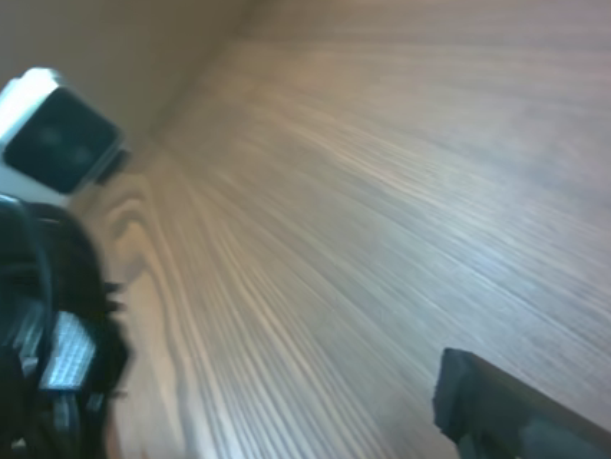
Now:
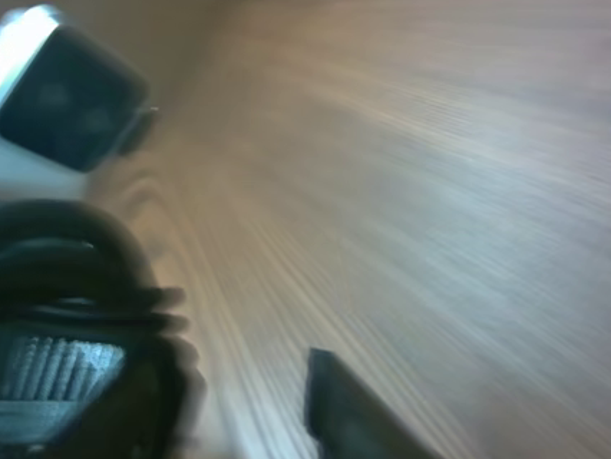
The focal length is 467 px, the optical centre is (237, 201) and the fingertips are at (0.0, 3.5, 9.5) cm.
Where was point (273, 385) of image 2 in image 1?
[229, 396]
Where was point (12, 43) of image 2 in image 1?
[22, 94]
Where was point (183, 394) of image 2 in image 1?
[125, 361]
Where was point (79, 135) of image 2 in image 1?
[66, 166]
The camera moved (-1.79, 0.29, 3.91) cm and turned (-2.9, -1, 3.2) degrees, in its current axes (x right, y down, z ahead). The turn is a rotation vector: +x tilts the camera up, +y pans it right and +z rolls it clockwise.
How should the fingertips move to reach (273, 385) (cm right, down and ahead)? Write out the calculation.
In image 1: (229, 396)
Lens distortion: small
With the camera's turn undone = (229, 396) rotated by (2.9, 1, -3.2) degrees = (247, 369)
Parallax in x = 247 - 273 = -26 px
Pixels from centre = 247 - 237 = 10 px
Depth = (focal length * move right - pixels from centre * move ahead) / parallax = (467 * (-1.79) - 10 * 3.91) / (-26) = (-835.93 - 39.1) / (-26) = -875.03 / (-26) = 33.7 cm
Right of the camera = (x - centre x) * depth / focal length = (273 - 237) * 33.7 / 467 = 2.6 cm
Down from the camera = (y - centre y) * depth / focal length = (385 - 201) * 33.7 / 467 = 13.3 cm
Offset = (right, down, depth) - fingertips = (2.6, 13.3, 33.7) - (0.0, 3.5, 9.5) = (2.6, 9.8, 24.2) cm
Between the fingers? no
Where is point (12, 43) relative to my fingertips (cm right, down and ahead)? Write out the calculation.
In image 1: (22, 94)
Lens distortion: small
With the camera's turn undone = (22, 94) rotated by (2.9, 1, -3.2) degrees = (23, 82)
Parallax in y = 82 - 43 = 39 px
Pixels from centre = 82 - 201 = -119 px
Depth = (focal length * move down - pixels from centre * move ahead) / parallax = (467 * 0.29 - (-119) * 3.91) / 39 = (135.43 - (-465.29)) / 39 = 600.72 / 39 = 15.4 cm
Right of the camera = (x - centre x) * depth / focal length = (12 - 237) * 15.4 / 467 = -7.4 cm
Down from the camera = (y - centre y) * depth / focal length = (43 - 201) * 15.4 / 467 = -5.2 cm
Offset = (right, down, depth) - fingertips = (-7.4, -5.2, 15.4) - (0.0, 3.5, 9.5) = (-7.4, -8.7, 5.9) cm
Between the fingers? no
